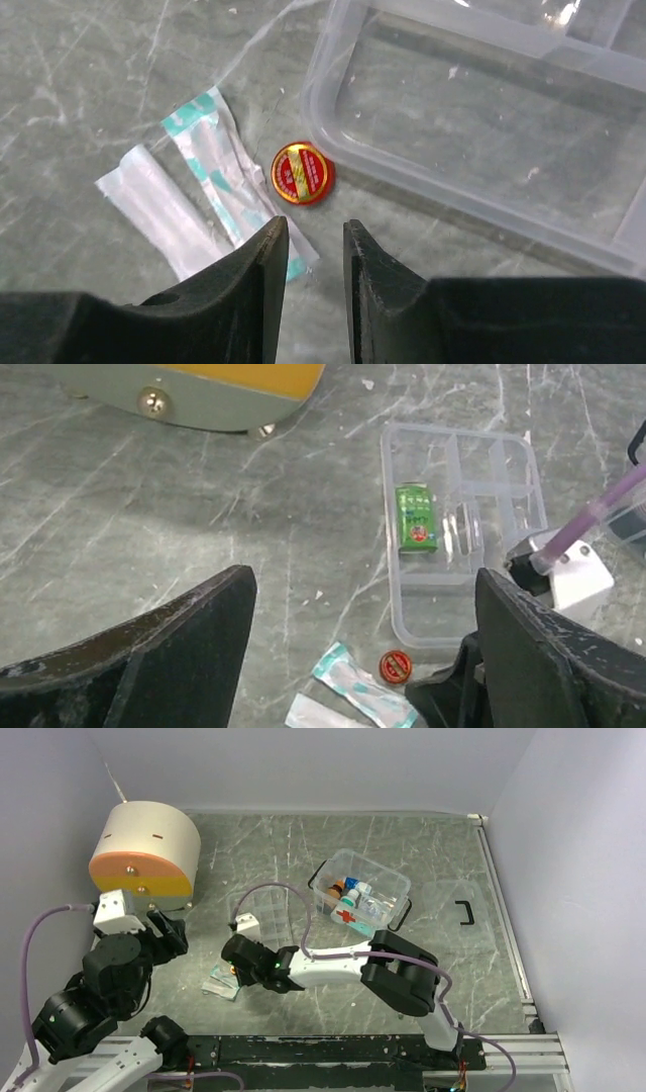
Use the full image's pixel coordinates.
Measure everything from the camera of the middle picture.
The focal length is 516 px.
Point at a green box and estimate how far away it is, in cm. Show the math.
Location: (416, 518)
Opposite edges: (412, 482), (419, 551)
Size in pixels = √((419 - 412)² + (551 - 482)²) = 69 px
Actual size ≈ 6.3 cm
Distance from the camera = focal length · actual size / size in pixels = 516 · 6.3 / 69 = 47.1 cm
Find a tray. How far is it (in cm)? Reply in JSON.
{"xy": [459, 529], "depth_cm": 48.3}
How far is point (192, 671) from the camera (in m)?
0.10
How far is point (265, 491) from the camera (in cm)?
44.6
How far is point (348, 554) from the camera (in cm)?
44.4
